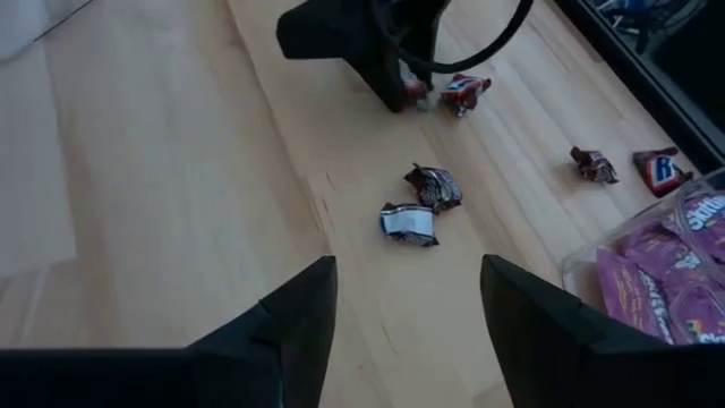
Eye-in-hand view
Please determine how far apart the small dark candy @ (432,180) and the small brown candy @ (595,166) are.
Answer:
roughly 152 millimetres
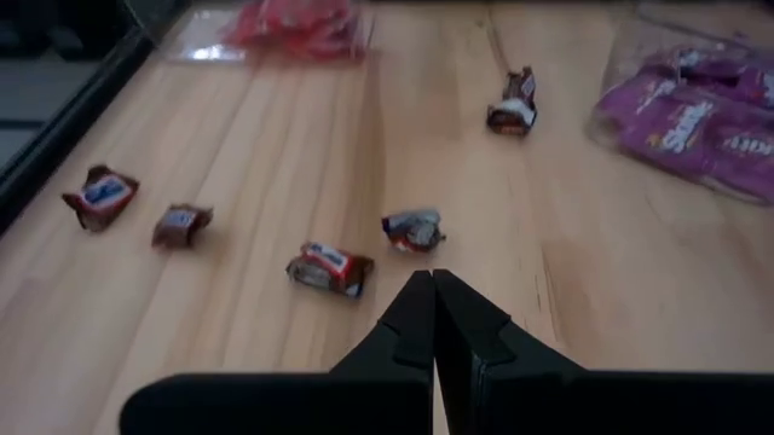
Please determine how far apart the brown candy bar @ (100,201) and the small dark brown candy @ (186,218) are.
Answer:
roughly 79 millimetres
